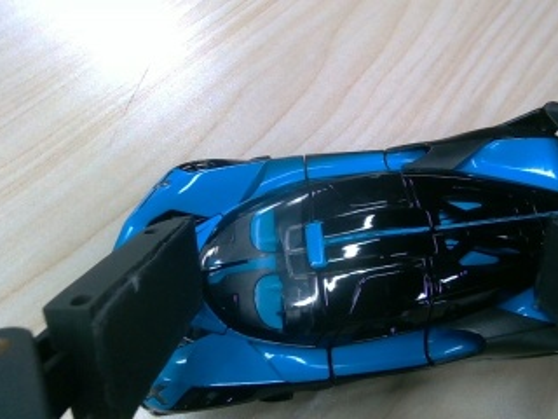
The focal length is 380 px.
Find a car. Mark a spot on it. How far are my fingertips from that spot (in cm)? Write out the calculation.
Where the fingertips would meet: pixel (363, 234), depth ≈ 11.4 cm
Car: pixel (370, 248), depth ≈ 9.2 cm
Ahead = object depth − fingertip depth = 9.2 − 11.4 = -2.2 cm
Right of the fingertips ≈ 0.0 cm
Down from the fingertips ≈ 0.2 cm
Straight-line distance = √(ahead² + right² + down²) = √((-2.2)² + 0.0² + 0.2²) = 2.2 cm
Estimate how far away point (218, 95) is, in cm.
15.2
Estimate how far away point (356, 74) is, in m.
0.158
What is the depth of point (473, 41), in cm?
16.8
